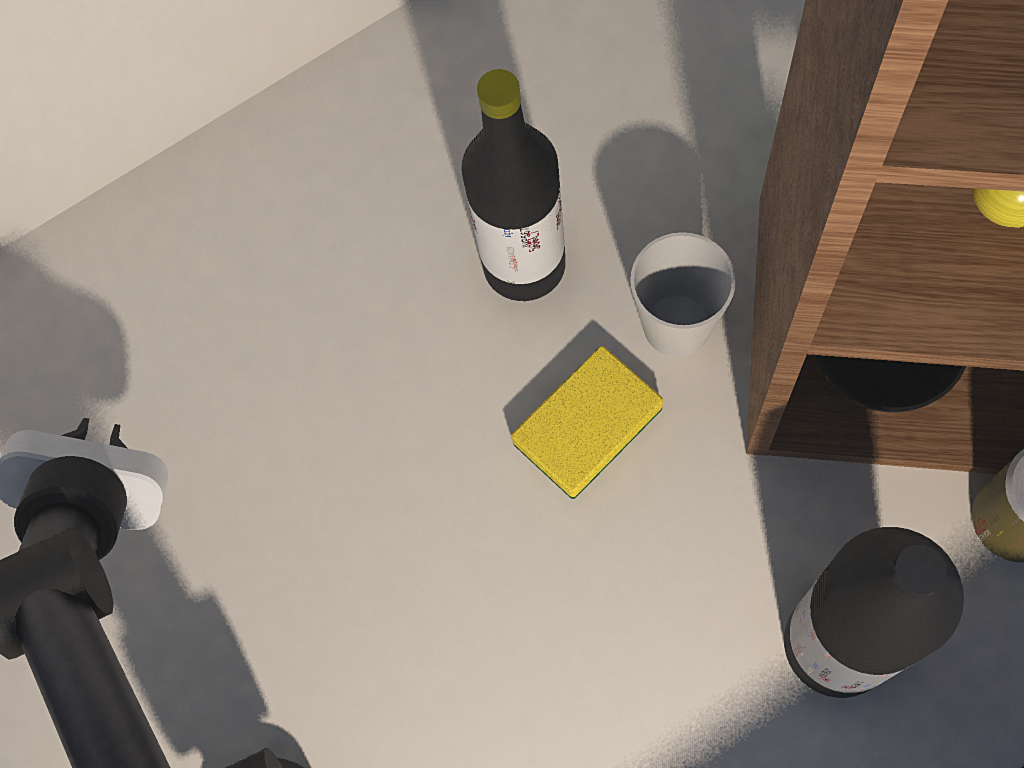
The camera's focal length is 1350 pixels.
1. Which is the more distant of the bottle at pixel (514, 195) and the cup at pixel (681, 291)?
[A] the bottle
[B] the cup
[B]
2. Give me a length estimate for the sponge at pixel (587, 421).
[A] 3 centimeters
[B] 6 centimeters
[C] 12 centimeters
[C]
3. Would you mind estimating how wide the sponge at pixel (587, 421) is?
[A] 8 centimeters
[B] 14 centimeters
[A]
4. What is the depth value of the sponge at pixel (587, 421)?
[A] 537 centimeters
[B] 248 centimeters
[C] 53 centimeters
[D] 115 centimeters
[D]
